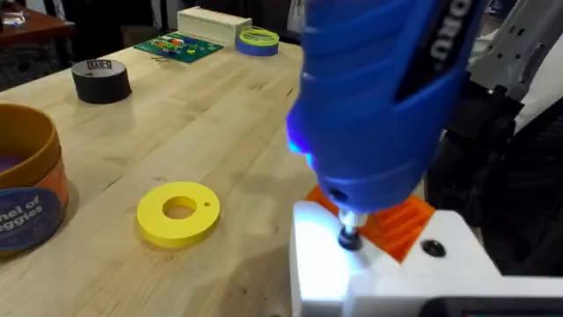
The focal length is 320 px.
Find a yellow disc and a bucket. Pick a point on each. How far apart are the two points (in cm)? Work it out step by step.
Yellow disc: pixel (179, 211), depth ≈ 37.2 cm
Bucket: pixel (26, 189), depth ≈ 27.3 cm
Offset across the image ≈ 10.5 cm
Depth offset = 37.2 - 27.3 = 9.9 cm
Straight-line distance = √(offset across the image² + depth offset²) = √(10.5² + 9.9²) = 14.4 cm
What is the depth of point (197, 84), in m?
0.663
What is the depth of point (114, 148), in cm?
45.8
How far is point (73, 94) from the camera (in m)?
0.566
